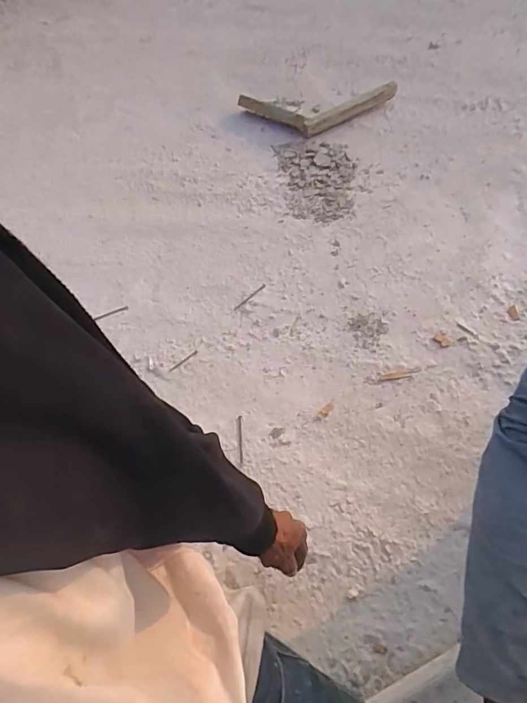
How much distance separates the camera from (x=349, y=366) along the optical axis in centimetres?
99.6

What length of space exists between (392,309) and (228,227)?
54.4 cm

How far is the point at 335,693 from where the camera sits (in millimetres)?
503

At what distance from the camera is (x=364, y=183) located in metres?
1.391

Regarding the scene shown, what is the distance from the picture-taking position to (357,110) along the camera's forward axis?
1584 millimetres

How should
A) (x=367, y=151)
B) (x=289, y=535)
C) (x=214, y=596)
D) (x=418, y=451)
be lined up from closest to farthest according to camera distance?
(x=214, y=596), (x=289, y=535), (x=418, y=451), (x=367, y=151)

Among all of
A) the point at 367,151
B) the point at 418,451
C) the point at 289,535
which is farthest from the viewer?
the point at 367,151

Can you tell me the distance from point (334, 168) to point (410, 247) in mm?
415

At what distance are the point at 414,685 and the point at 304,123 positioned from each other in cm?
153.2

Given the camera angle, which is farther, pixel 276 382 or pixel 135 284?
pixel 135 284

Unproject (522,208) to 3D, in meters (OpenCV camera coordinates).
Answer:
(0.725, -0.402, 1.265)

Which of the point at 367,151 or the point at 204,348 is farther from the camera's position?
the point at 367,151

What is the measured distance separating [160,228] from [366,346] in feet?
2.486

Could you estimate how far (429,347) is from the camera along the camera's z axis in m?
1.008

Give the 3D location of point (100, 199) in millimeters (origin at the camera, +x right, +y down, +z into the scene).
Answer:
(-572, -533, 1583)

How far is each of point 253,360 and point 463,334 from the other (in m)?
0.480

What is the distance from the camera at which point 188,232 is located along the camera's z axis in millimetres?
1328

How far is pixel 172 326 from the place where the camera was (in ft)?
3.751

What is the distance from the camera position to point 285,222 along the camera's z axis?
1.314 m

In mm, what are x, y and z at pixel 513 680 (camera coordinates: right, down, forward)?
(198, 260, 356)

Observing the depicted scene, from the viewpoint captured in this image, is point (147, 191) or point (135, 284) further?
point (147, 191)

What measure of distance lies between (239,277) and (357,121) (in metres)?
0.821

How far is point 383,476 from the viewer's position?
850 mm
